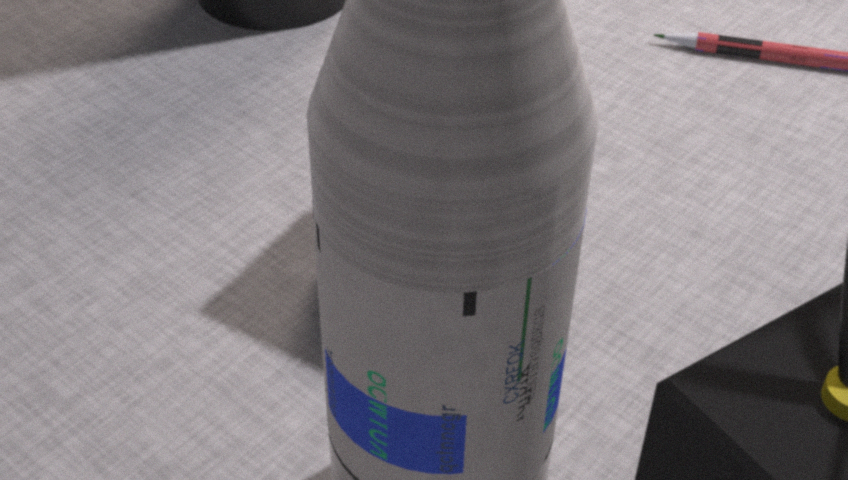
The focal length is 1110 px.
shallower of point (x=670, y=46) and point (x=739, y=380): point (x=739, y=380)
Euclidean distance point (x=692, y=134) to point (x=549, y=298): 9.6 in
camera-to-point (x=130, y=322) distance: 14.7 in
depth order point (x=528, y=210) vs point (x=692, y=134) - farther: point (x=692, y=134)
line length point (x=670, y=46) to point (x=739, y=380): 10.2 in
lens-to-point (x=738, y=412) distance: 10.8 in
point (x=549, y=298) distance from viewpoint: 9.3 in
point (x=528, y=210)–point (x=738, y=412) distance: 3.9 in
